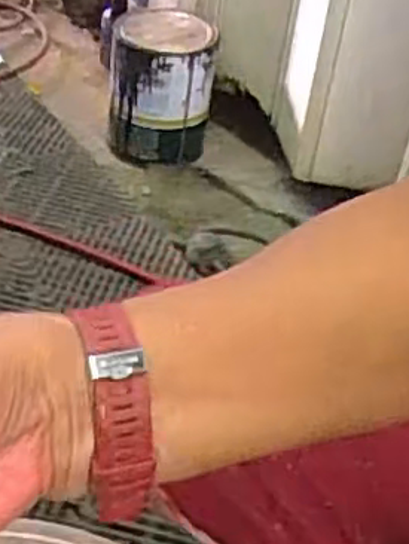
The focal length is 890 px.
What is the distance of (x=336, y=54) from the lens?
4.001 ft

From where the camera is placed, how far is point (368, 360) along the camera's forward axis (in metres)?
0.370

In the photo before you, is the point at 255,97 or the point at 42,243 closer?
the point at 42,243

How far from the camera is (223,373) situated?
351mm

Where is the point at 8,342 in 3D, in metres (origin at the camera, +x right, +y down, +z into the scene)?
(-0.069, 0.025, 0.311)

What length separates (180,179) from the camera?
1365 millimetres

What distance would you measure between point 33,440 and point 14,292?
2.722 feet

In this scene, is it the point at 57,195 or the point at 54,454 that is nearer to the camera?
the point at 54,454

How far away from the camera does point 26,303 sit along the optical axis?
3.687 feet

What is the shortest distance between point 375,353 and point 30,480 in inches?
5.82

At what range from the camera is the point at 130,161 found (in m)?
1.388

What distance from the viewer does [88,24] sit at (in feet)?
5.623

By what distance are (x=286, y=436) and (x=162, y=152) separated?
3.437ft

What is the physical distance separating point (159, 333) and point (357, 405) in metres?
0.090

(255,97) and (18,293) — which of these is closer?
(18,293)

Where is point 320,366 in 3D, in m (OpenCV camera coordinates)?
(0.047, 0.038, 0.364)

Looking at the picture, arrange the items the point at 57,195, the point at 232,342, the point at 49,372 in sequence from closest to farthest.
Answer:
1. the point at 49,372
2. the point at 232,342
3. the point at 57,195

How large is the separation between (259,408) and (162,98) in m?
1.021

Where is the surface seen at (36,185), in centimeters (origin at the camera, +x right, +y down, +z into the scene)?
(-24.6, -12.7, 127.8)

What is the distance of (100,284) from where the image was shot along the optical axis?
1162 millimetres

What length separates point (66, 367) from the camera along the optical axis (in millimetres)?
317

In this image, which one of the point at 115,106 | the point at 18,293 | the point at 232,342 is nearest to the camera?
the point at 232,342
